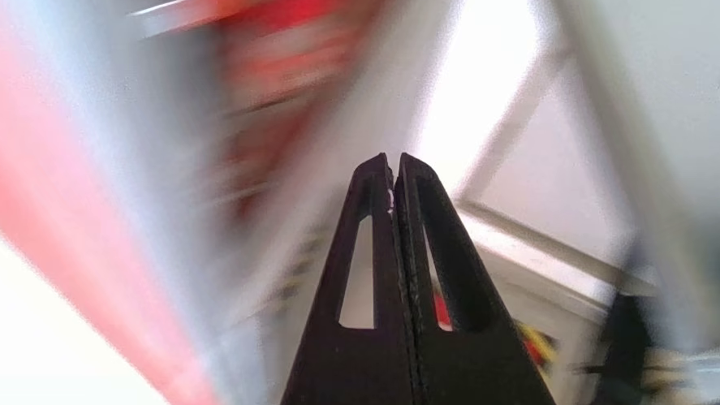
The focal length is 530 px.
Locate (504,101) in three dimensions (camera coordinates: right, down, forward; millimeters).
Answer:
(264, -185, 981)

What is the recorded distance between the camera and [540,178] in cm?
115.5

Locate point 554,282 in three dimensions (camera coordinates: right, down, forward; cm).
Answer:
(51.9, 21.5, 143.8)

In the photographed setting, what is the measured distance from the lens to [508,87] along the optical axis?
94.6 centimetres

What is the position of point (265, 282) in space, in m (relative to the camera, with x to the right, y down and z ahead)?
(-0.073, 0.061, 0.405)

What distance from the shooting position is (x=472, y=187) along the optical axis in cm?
124.4

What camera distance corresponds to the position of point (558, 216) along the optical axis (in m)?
1.238

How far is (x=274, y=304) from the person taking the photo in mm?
440

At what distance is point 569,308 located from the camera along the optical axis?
1.466 m

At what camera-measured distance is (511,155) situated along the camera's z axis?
1.120m

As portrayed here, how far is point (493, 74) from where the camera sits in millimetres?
923

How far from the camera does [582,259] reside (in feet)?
4.415
